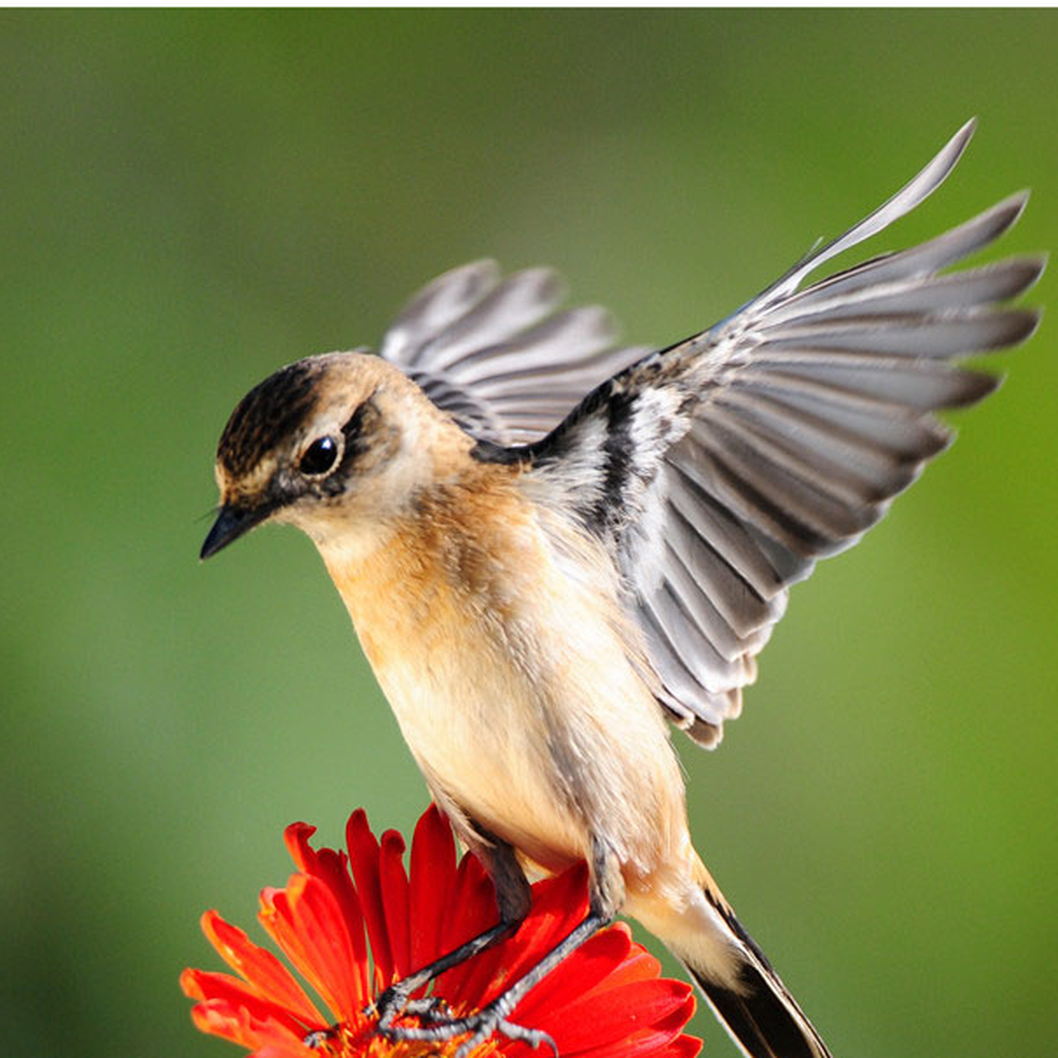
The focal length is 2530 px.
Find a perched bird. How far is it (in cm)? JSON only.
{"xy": [614, 558], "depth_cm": 28.6}
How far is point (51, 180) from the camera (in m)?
0.393
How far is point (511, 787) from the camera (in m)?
0.271
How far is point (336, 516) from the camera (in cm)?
26.5
